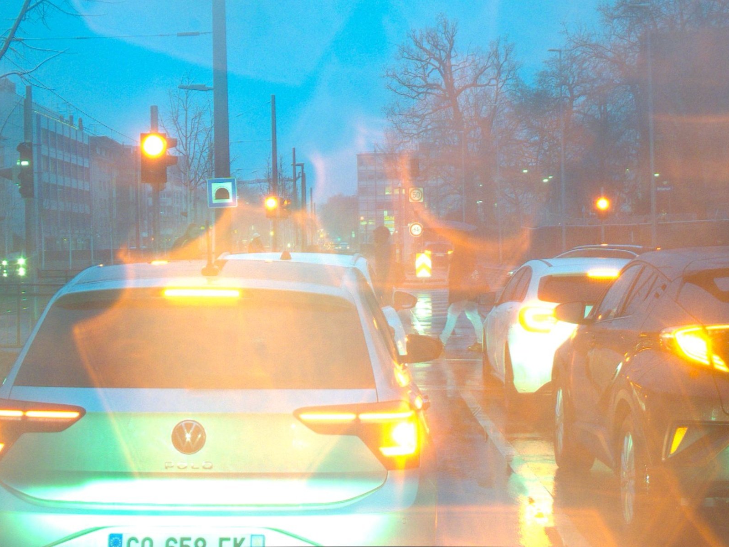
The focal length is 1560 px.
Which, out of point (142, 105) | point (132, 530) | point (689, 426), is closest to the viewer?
point (132, 530)

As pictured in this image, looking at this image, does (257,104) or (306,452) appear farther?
(257,104)

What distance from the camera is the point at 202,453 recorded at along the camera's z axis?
16.8ft

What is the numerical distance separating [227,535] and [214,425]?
0.36 m

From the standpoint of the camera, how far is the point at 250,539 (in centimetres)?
509

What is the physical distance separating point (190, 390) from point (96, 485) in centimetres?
44

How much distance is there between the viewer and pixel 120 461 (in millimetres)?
5144

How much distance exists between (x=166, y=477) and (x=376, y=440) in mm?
708

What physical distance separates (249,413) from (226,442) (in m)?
0.12

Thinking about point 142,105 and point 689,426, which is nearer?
point 689,426

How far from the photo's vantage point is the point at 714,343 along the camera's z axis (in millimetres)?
7476

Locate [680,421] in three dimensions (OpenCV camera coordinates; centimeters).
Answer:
(149, 69, 736)

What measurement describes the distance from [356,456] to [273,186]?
26.9 m

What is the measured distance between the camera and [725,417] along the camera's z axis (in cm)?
731

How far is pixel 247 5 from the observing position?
3145cm

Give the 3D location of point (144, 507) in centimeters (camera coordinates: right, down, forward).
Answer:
(-72, 76, 513)

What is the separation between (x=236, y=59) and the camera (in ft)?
104

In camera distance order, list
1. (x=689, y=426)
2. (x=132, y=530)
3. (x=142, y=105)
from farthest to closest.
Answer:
(x=142, y=105) → (x=689, y=426) → (x=132, y=530)

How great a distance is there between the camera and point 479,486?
5234 mm

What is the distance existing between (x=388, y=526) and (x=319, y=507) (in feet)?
0.79

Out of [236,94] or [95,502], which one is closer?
[95,502]

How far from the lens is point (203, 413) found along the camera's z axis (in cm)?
517

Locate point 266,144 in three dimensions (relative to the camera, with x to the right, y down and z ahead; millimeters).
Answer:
(-1993, -2605, 31805)
